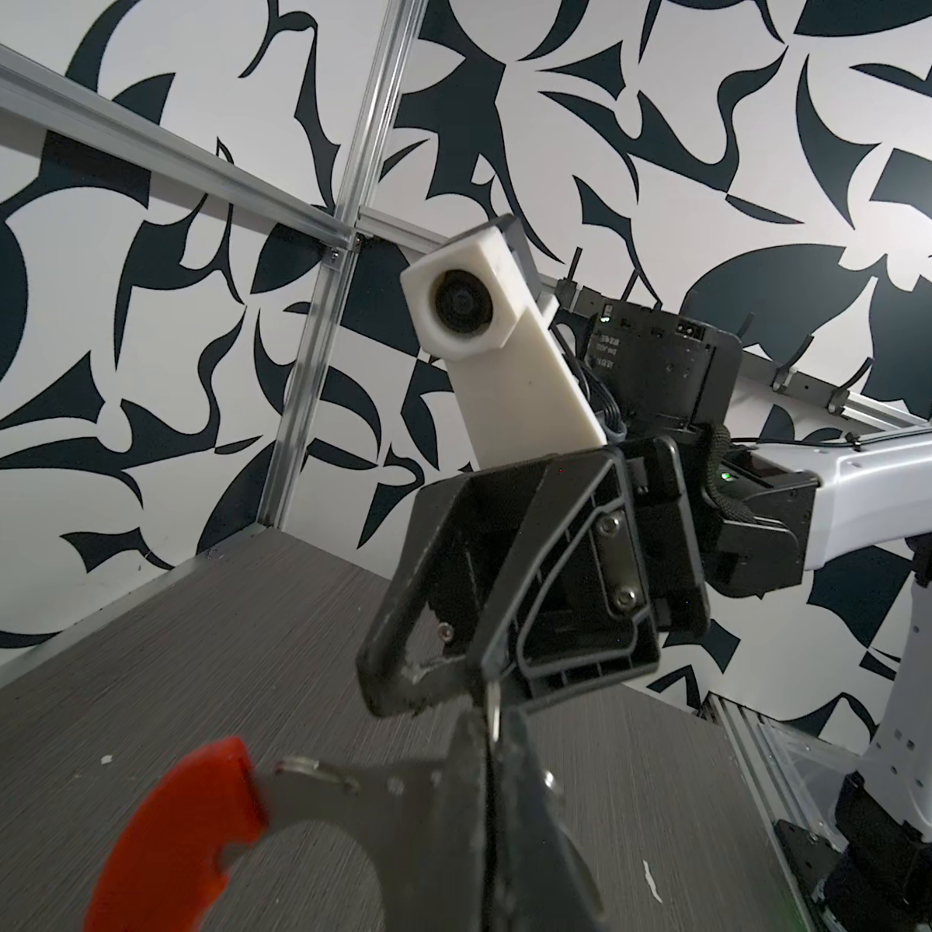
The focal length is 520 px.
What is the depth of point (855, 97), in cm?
62.2
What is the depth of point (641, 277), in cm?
69.5
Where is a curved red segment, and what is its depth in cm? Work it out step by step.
Location: (206, 781)
Opposite edges: (134, 815), (227, 879)
Span in the image = √((227 - 134)² + (879 - 815)²) = 113 px
Physical span ≈ 2.2 cm
Distance = focal length · physical span / span in the image = 520 · 2.2 / 113 = 10.1 cm
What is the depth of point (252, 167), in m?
0.543
